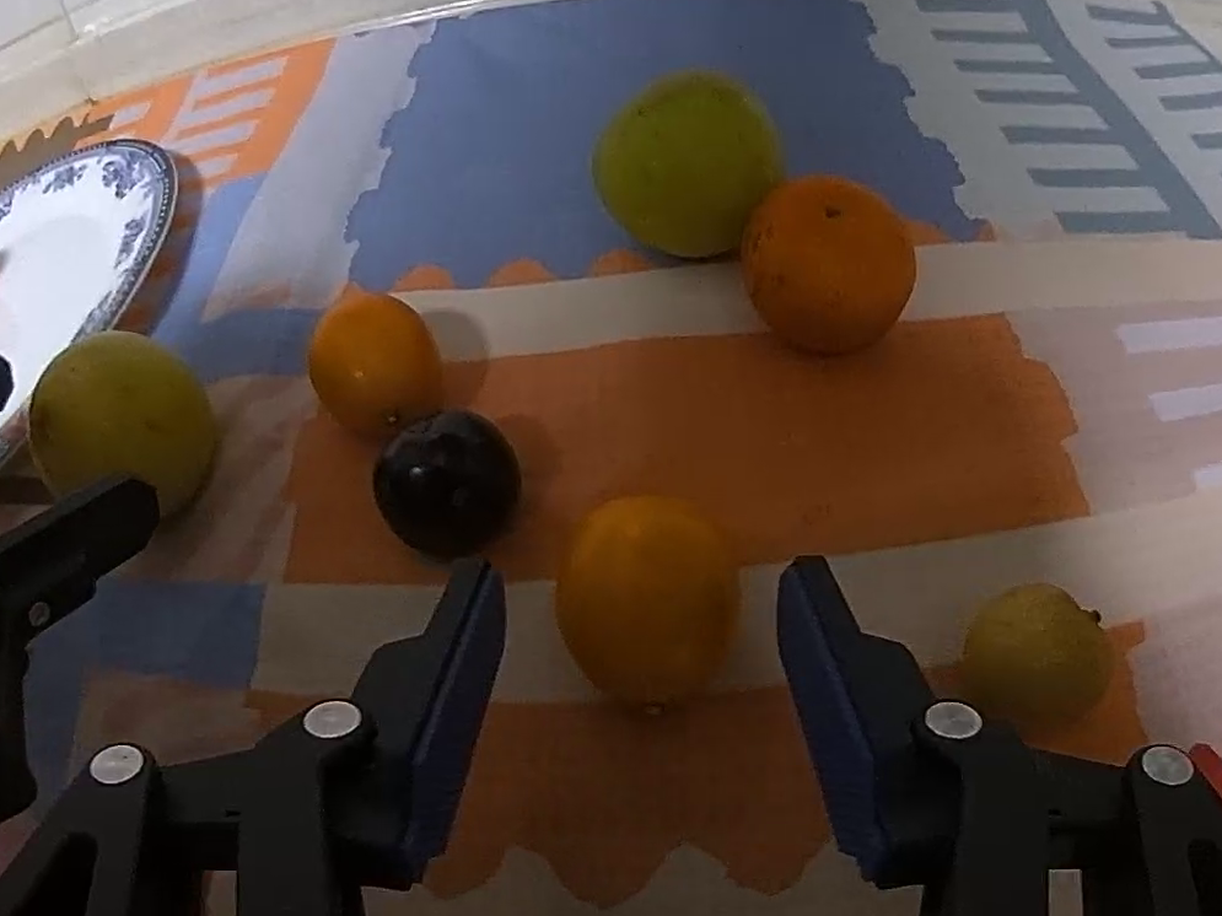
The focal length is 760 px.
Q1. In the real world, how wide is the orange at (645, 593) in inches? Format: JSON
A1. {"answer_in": 1.2}

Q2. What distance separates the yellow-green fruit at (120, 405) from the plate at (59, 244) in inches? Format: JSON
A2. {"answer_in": 7.1}

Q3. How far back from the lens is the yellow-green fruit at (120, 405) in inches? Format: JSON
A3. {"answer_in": 5.4}

